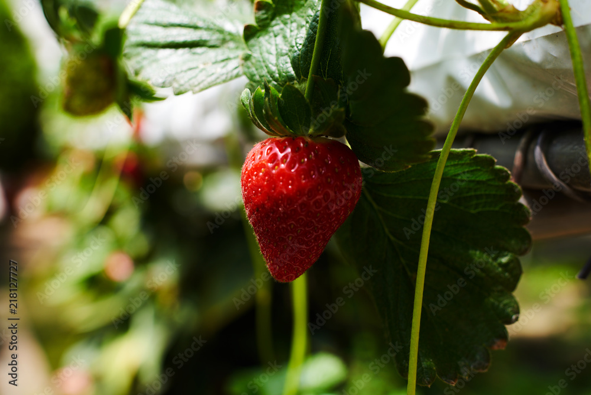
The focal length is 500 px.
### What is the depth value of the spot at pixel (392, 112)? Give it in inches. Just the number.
4.6

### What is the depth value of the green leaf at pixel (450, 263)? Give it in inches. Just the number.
6.6

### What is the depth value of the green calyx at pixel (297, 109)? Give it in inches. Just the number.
5.1

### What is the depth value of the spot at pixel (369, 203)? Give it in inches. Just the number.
7.0

